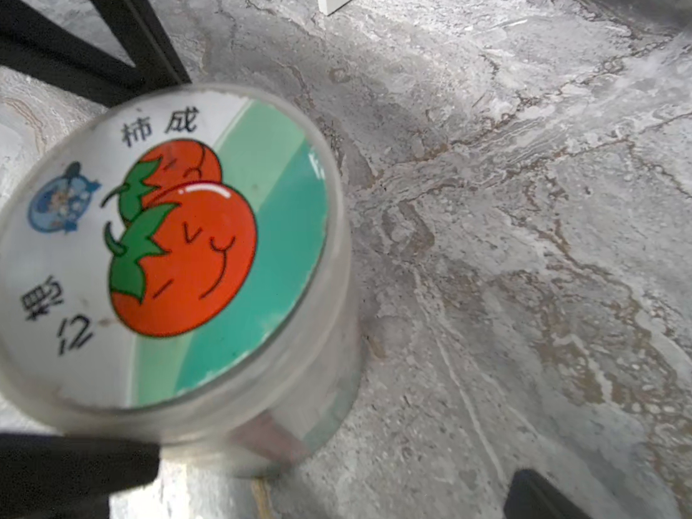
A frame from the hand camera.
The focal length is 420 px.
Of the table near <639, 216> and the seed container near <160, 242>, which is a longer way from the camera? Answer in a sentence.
Of the two, the table near <639, 216> and the seed container near <160, 242>, the farther is the table.
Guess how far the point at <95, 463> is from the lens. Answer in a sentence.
In camera coordinates, the point at <95, 463> has a depth of 7.2cm.
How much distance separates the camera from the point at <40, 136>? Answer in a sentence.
The z-distance from the camera to the point at <40, 136> is 24.1cm.
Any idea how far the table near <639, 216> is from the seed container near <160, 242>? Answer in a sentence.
Between the table near <639, 216> and the seed container near <160, 242>, the distance is 18.6cm.
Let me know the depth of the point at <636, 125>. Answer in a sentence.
Along the camera's viewing axis, the point at <636, 125> is 20.6cm out.
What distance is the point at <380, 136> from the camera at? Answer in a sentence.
The range from the camera to the point at <380, 136> is 21.7cm.
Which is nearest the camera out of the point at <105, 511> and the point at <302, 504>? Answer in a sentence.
Of the point at <302, 504> and the point at <105, 511>, the one nearer the lens is the point at <105, 511>.
